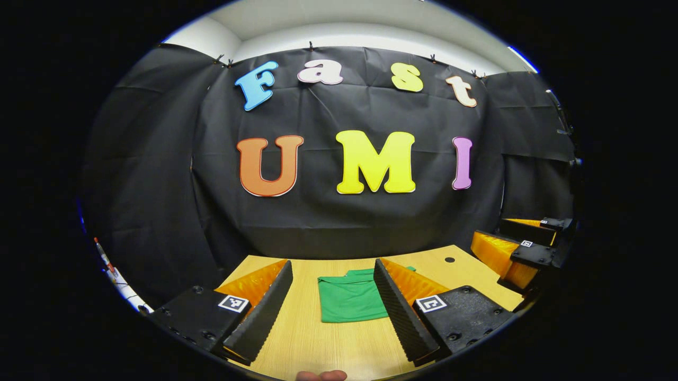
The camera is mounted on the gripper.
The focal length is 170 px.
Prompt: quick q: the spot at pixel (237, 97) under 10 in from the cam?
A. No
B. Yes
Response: A

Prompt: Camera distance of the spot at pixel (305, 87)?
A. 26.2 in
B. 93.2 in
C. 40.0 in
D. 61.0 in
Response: A

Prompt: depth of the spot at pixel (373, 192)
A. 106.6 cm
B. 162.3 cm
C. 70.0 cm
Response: C

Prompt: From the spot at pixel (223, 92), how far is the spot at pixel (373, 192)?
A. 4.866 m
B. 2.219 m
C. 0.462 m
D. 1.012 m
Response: D

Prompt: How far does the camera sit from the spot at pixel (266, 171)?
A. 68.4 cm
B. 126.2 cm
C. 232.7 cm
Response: A

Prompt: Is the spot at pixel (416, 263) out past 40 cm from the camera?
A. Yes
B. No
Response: A

